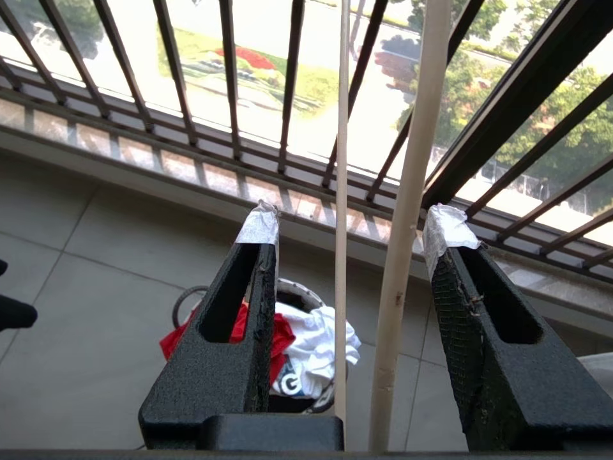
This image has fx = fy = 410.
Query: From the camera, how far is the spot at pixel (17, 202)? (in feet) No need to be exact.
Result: 4
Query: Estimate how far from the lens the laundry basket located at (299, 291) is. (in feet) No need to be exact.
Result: 3
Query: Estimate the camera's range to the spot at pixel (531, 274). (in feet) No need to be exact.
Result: 4
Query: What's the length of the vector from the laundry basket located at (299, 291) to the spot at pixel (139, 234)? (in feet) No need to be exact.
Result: 2
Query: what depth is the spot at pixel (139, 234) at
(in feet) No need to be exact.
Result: 4
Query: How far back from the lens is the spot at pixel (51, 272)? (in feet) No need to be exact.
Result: 4
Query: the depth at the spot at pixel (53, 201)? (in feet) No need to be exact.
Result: 5
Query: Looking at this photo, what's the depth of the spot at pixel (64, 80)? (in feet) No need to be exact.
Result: 4
